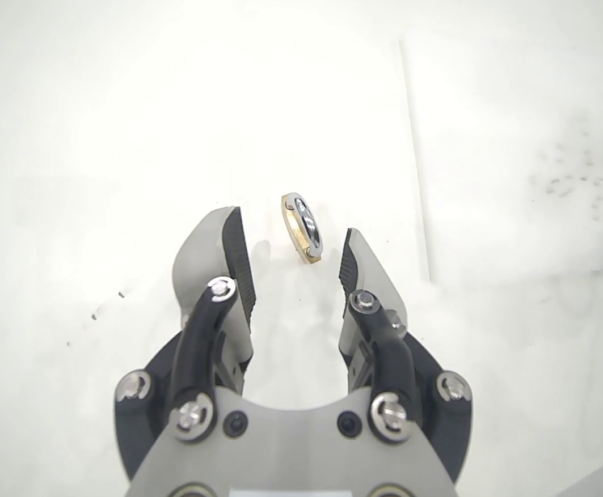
how far away is the spot at (305, 259) from the camera in this shot
A: 183 mm B: 108 mm
Answer: A
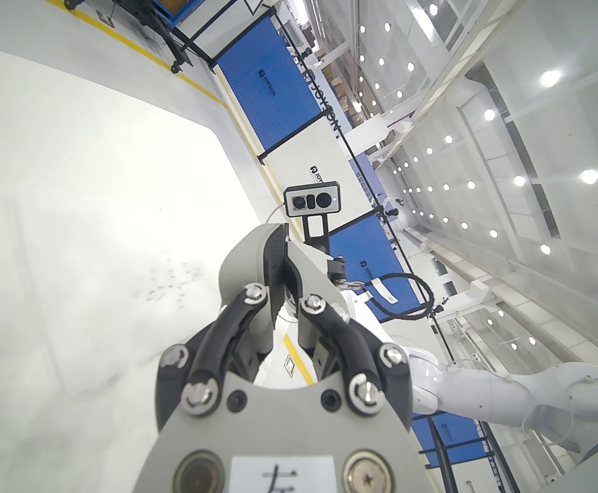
how far away is the spot at (259, 93) from the camera in this shot
A: 1536 mm B: 441 mm C: 823 mm D: 2868 mm
Answer: D
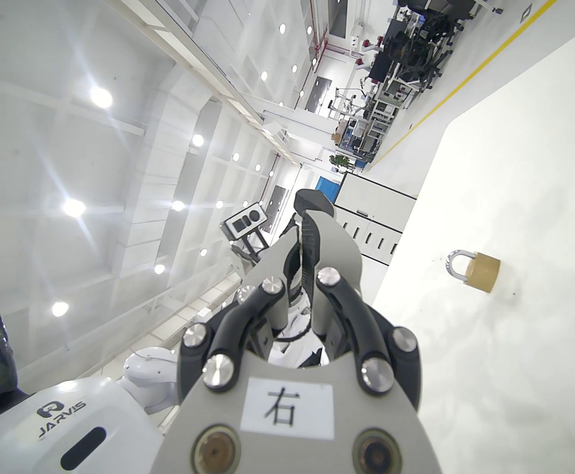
how far away is the spot at (124, 400) from the camera in this shot
A: 168 mm B: 80 mm C: 353 mm
Answer: C
